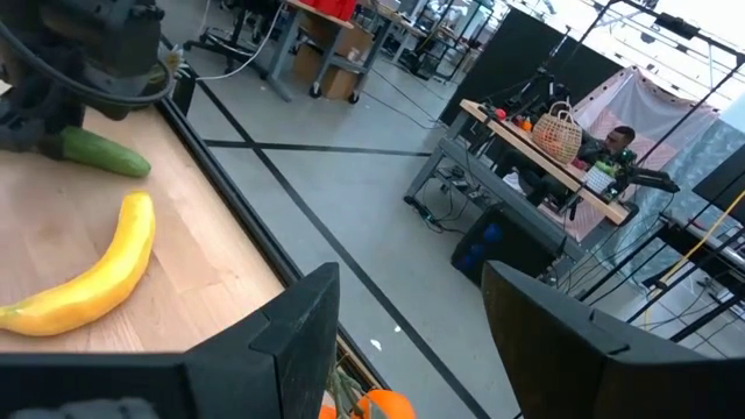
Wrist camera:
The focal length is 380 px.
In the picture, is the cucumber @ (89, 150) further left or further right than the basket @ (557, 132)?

left

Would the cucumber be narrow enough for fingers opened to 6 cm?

Yes

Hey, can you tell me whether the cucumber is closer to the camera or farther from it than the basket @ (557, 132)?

closer

